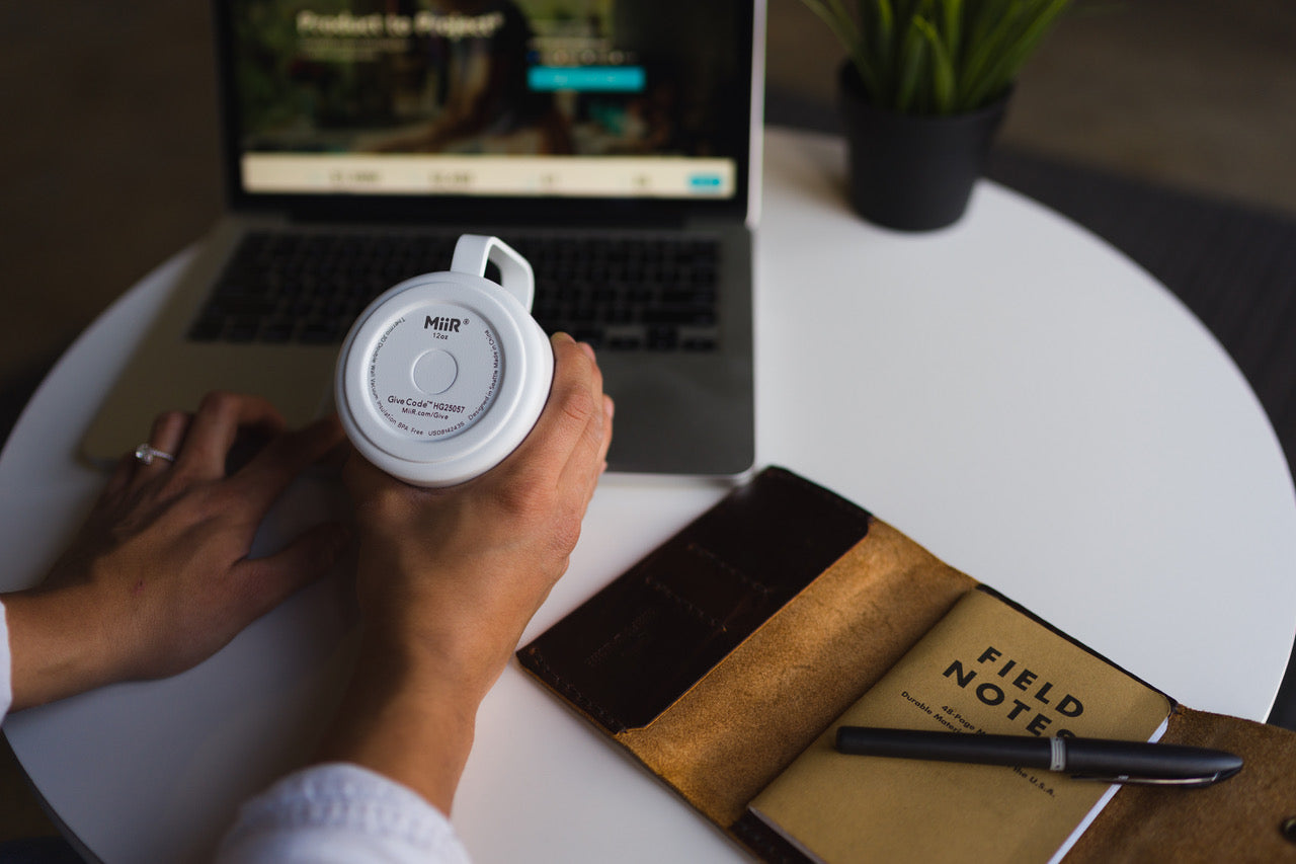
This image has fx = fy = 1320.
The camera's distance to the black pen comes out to forty-six centimetres.
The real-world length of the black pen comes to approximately fourteen centimetres.
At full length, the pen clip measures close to six centimetres.
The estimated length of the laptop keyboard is twenty-six centimetres.
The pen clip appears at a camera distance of forty-six centimetres.
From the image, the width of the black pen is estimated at one centimetre.
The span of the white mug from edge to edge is eight centimetres.
